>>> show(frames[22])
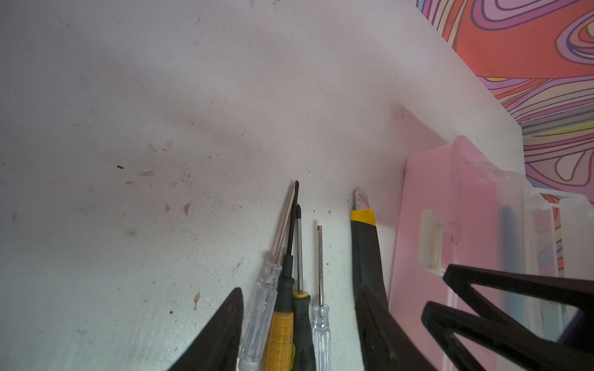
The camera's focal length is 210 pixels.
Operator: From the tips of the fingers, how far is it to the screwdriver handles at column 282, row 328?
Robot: 3.7 in.
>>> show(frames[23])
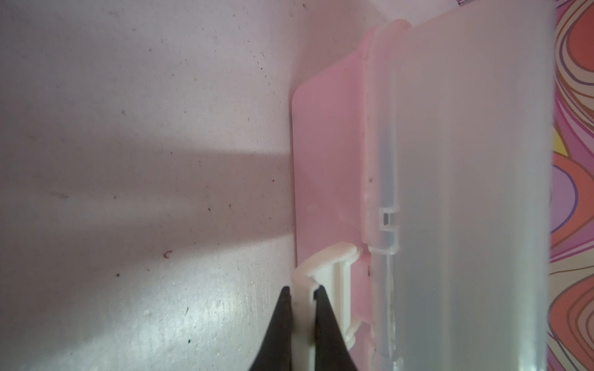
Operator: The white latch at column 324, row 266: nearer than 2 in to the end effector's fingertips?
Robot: Yes.
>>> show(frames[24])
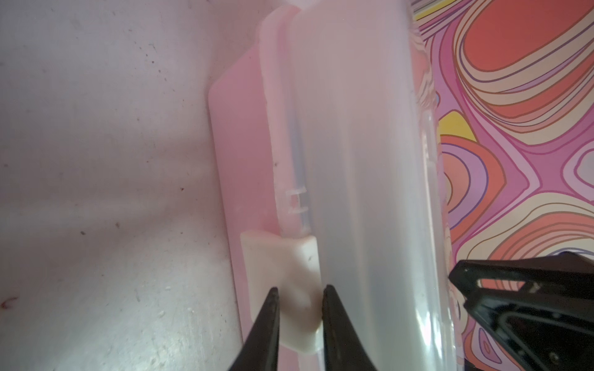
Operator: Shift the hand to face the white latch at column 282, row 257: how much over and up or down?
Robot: Left by 0.3 in / up by 0.8 in.
